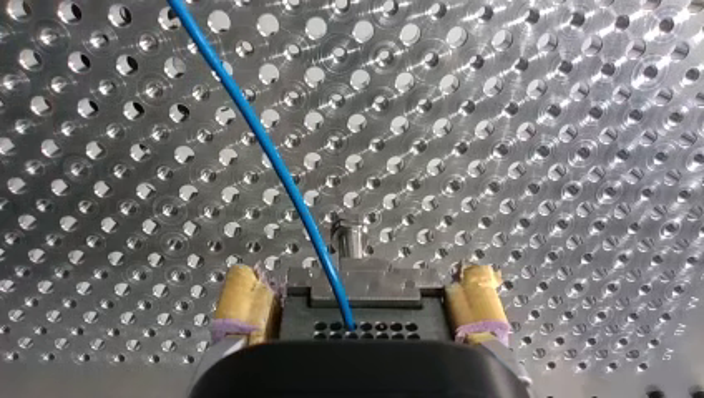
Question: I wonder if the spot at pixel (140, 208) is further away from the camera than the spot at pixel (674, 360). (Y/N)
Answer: N

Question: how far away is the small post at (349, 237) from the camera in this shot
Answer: 254 mm

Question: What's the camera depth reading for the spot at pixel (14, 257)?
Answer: 266 mm

